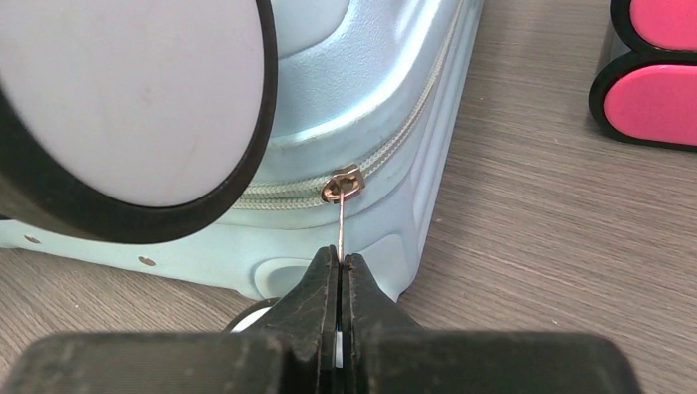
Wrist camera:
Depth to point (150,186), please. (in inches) 3.4
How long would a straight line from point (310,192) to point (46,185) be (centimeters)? 7.7
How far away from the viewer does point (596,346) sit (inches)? 1.4
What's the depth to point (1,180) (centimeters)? 6.4
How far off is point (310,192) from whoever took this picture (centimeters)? 13.7
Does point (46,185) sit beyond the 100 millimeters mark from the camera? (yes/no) no
